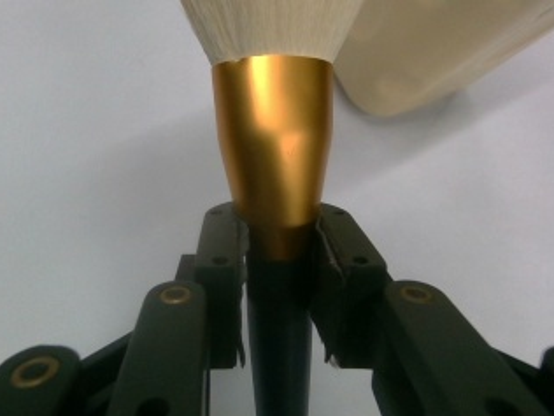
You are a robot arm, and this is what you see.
Give me the width of the gold ferrule, please. Tell me briefly.
About 20 mm.

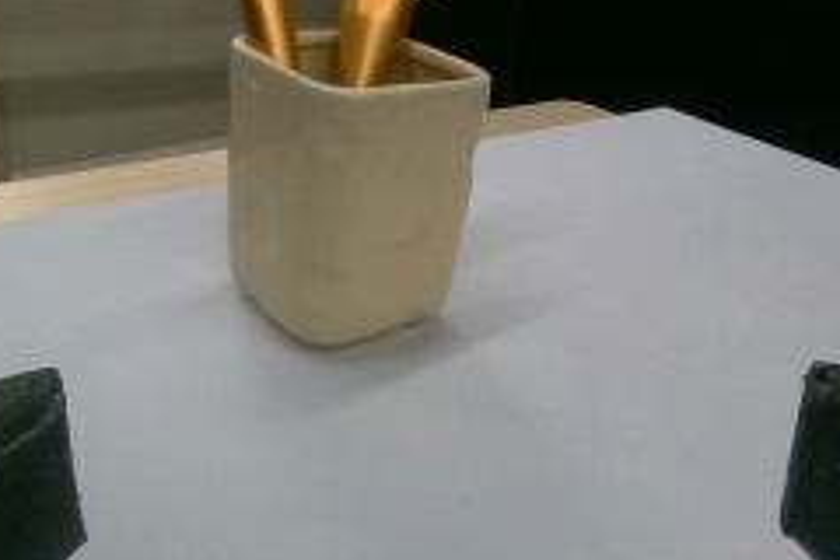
Give me the width of the cup, please. Tell me briefly.
About 98 mm.

